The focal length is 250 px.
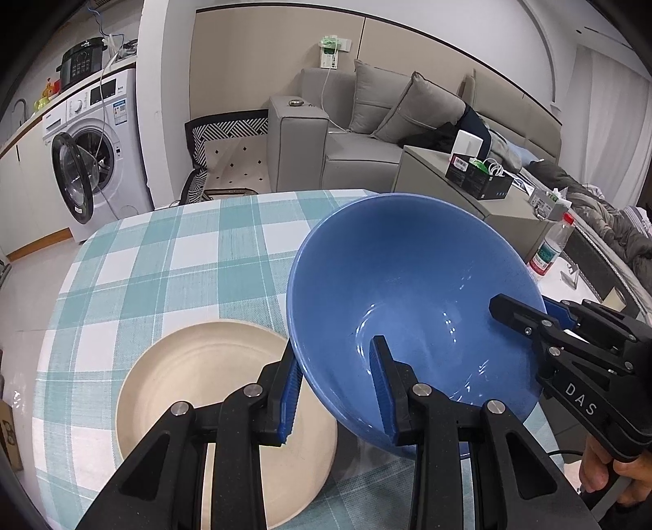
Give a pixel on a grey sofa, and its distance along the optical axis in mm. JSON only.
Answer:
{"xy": [367, 135], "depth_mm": 1246}

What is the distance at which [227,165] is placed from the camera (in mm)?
1459

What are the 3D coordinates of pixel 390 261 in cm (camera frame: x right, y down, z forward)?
(4.1, -1.6, 18.8)

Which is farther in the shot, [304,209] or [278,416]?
[304,209]

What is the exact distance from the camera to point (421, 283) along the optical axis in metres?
0.195

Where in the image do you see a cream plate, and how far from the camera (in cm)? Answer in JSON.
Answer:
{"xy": [204, 391], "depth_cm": 19.9}

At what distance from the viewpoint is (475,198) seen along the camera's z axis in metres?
0.520

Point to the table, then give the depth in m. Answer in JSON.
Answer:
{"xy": [163, 261], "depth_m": 0.310}

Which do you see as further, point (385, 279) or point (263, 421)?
point (385, 279)

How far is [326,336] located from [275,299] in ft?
0.553

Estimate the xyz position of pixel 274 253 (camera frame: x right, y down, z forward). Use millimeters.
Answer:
(-90, -42, 353)

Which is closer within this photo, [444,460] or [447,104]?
[444,460]

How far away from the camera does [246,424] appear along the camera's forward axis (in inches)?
2.40

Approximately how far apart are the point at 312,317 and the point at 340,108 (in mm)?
1539

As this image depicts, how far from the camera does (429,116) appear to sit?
1.015 meters

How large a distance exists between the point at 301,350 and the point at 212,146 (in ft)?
5.621

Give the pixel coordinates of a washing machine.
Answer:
(94, 151)

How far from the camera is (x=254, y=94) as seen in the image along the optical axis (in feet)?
3.792

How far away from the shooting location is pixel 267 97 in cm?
119.8

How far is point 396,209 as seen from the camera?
0.170 meters

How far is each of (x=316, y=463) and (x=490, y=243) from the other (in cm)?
22.1

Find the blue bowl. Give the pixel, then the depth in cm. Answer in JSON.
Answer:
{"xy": [412, 310], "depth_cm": 19.4}
